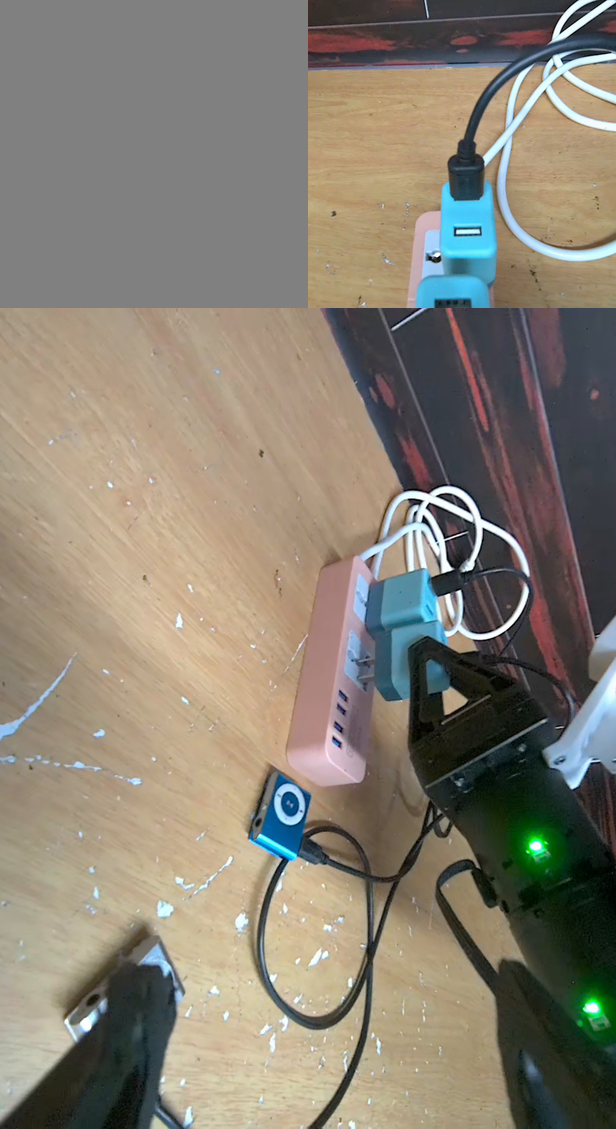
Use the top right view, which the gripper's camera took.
the teal charger at (451, 296) depth (from camera): 82 mm
the black USB plug at (467, 177) aperture needed: 15 mm
Distance (the black USB plug at (467, 177), the teal charger at (451, 296)): 47 mm
